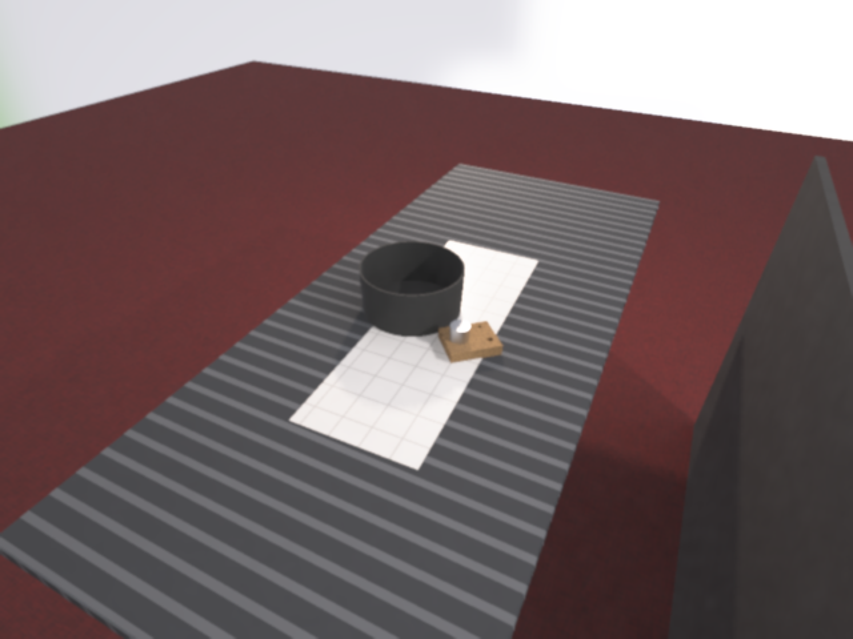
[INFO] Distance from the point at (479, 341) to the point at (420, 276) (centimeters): 23.7 centimetres
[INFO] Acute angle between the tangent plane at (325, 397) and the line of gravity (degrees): 90 degrees
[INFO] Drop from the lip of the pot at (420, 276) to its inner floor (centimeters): 8.7 centimetres
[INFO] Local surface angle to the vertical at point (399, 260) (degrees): 2 degrees
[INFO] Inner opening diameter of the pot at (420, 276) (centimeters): 18.4 centimetres
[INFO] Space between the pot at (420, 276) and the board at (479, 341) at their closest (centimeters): 0.9 centimetres
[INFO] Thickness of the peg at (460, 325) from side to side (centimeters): 3.3 centimetres
